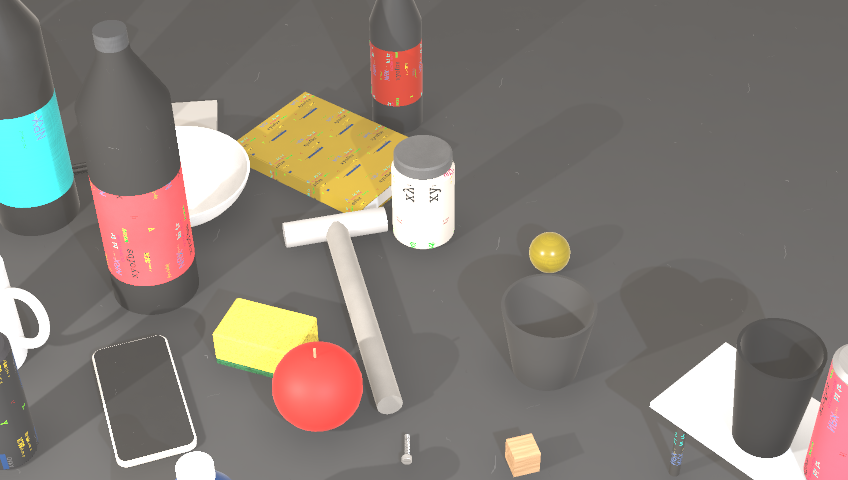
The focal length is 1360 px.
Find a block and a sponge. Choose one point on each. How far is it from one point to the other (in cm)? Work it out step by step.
Block: pixel (522, 455), depth ≈ 121.0 cm
Sponge: pixel (260, 336), depth ≈ 130.2 cm
Gap across the image ≈ 26.3 cm
Depth gap = 130.2 - 121.0 = 9.2 cm
Distance = sqrt(gap across the image^2 + depth gap^2) = sqrt(26.3^2 + 9.2^2) = 27.9 cm
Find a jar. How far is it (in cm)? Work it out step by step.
Pixel: (423, 192)
Edges: (423, 135), (423, 248)
Apparent size = 248 - 135 = 113 px
Real size ≈ 12.0 cm
Depth = focal length * real size / apparent size = 1360 * 12.0 / 113 = 144.4 cm
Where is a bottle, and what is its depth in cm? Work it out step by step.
Pixel: (136, 177)
Edges: (89, 176), (179, 158)
Apparent size = sqrt((179 - 89)^2 + (176 - 158)^2) = 92 px
Real size ≈ 8.5 cm
Depth = focal length * real size / apparent size = 1360 * 8.5 / 92 = 125.7 cm
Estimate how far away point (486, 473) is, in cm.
122.6
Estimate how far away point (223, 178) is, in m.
1.533
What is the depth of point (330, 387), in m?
1.217
